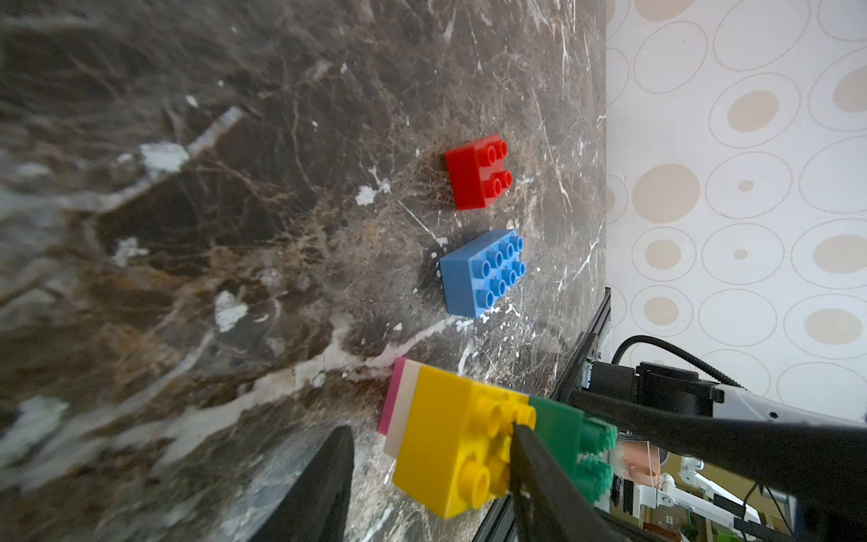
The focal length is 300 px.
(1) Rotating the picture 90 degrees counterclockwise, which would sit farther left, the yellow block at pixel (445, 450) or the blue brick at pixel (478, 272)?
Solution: The blue brick
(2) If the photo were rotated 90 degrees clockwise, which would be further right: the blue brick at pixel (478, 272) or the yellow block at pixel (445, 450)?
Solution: The blue brick
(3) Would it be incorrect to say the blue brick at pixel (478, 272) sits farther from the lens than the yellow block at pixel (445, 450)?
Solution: No
